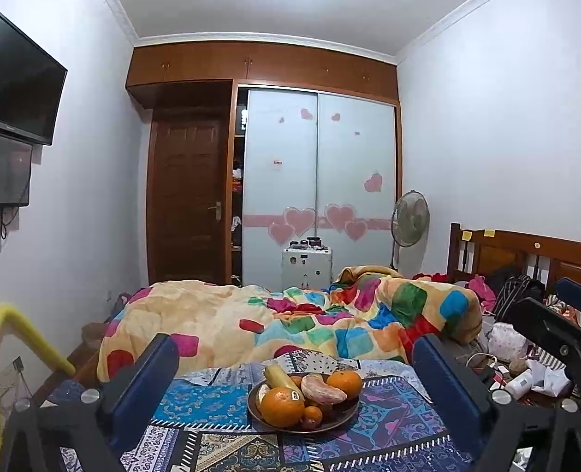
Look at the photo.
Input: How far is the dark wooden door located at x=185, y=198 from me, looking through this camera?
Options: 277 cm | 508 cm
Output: 277 cm
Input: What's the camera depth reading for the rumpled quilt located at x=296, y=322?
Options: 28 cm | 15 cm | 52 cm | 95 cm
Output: 95 cm
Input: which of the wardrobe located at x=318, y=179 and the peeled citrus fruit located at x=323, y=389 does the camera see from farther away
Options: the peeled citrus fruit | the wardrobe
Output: the wardrobe
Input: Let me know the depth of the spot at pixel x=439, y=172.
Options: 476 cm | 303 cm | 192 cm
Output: 192 cm
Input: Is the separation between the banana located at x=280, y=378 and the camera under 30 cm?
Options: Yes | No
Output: No
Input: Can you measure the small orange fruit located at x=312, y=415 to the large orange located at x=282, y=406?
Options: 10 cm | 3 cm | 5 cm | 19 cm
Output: 5 cm
